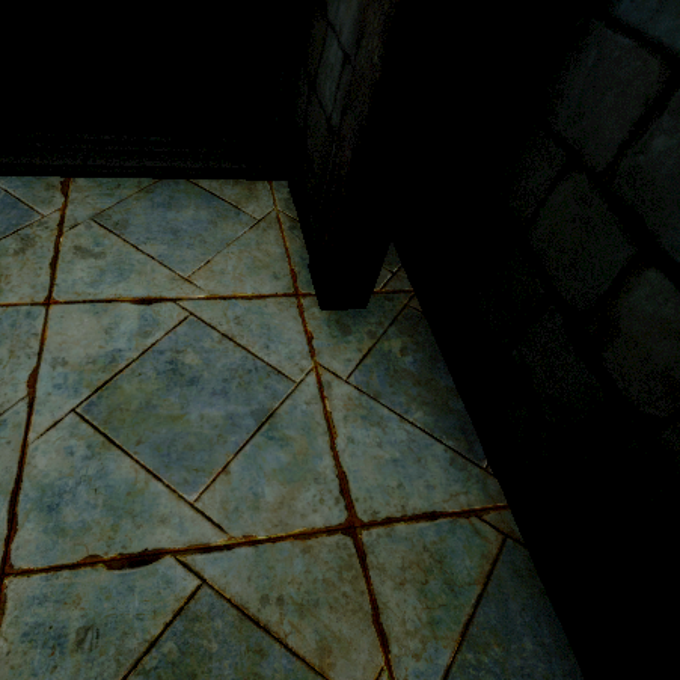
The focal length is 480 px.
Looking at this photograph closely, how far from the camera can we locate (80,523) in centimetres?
159

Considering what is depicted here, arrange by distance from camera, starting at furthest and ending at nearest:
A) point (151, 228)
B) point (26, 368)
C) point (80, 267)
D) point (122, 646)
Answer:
point (151, 228)
point (80, 267)
point (26, 368)
point (122, 646)

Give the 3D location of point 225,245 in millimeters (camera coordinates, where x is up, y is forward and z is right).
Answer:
(527, 2646, -647)

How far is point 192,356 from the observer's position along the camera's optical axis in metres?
2.13

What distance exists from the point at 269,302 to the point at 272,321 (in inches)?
5.2

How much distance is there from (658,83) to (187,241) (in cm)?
207

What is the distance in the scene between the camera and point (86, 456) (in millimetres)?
1743

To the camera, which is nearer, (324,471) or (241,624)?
(241,624)

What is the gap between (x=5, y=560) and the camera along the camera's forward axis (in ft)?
4.82

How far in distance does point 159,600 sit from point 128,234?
1.86 meters

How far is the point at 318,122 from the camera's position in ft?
7.91

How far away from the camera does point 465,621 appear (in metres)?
1.70

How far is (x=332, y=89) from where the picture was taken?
219 cm

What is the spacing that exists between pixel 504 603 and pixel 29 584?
163cm

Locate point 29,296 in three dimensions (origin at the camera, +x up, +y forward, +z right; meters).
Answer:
(0.21, 2.15, -1.47)

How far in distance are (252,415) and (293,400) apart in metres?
0.20

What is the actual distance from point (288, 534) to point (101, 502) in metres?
0.69

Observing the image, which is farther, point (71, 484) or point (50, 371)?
point (50, 371)

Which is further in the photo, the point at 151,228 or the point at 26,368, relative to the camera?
the point at 151,228

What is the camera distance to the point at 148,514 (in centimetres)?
166

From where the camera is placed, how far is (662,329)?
4.52ft

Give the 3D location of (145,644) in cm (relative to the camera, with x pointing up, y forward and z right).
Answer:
(-95, 142, -61)

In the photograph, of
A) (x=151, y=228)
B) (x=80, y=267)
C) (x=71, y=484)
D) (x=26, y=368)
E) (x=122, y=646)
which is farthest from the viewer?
(x=151, y=228)
